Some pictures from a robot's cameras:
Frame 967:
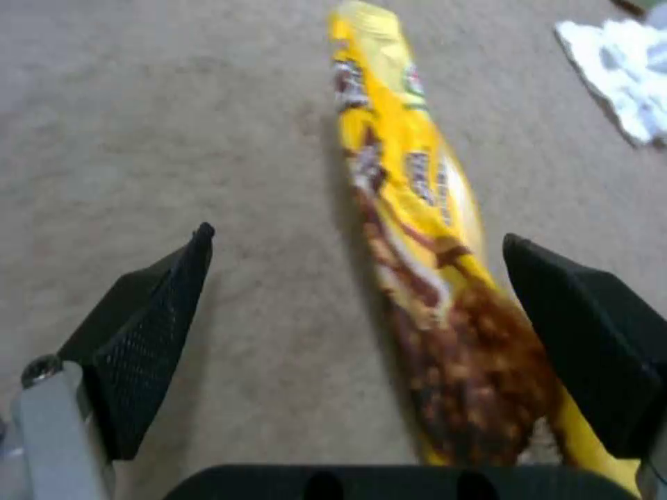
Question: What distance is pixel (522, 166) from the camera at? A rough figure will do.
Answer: about 24 cm

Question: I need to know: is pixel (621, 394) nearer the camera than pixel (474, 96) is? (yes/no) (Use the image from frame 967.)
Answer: yes

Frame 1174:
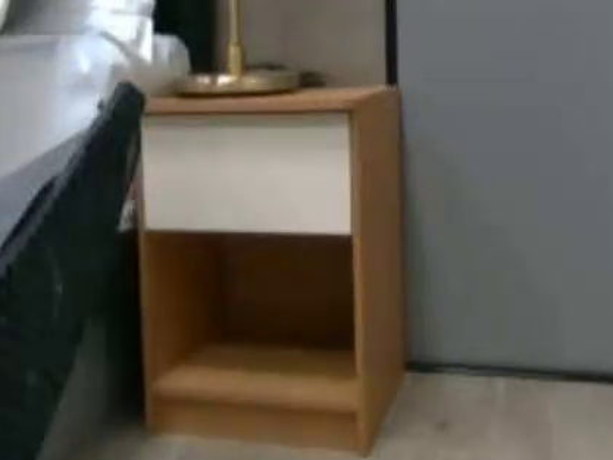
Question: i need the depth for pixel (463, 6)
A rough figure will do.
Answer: about 128 cm

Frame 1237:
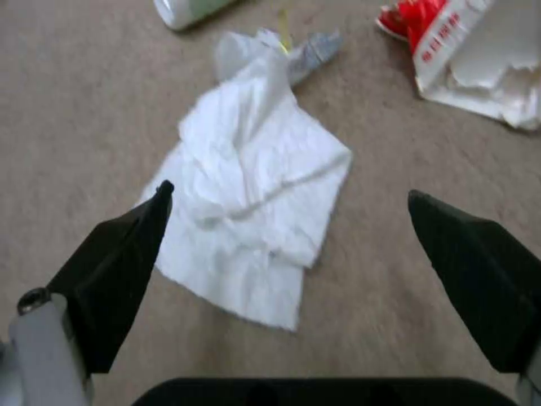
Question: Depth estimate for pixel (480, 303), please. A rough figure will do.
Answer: about 8 cm

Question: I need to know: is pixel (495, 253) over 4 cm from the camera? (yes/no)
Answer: yes

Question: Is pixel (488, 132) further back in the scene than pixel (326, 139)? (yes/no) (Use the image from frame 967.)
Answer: yes

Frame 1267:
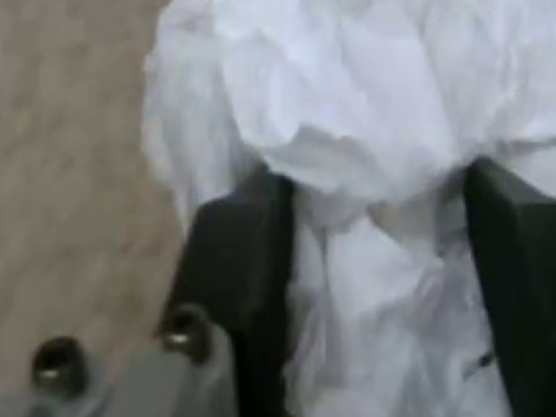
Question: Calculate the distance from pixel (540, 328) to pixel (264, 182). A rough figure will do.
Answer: about 5 cm

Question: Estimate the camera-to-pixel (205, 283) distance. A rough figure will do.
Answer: about 9 cm

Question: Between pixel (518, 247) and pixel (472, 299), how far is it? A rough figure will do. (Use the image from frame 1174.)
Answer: about 12 cm

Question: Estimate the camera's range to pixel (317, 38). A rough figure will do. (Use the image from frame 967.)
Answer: about 23 cm

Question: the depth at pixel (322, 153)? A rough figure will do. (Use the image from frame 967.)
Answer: about 19 cm

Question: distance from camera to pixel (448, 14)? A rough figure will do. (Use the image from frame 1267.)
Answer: about 12 cm

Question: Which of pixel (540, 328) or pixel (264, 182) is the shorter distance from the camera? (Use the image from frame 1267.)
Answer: pixel (540, 328)

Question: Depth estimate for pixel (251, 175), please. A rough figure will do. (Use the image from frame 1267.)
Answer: about 11 cm

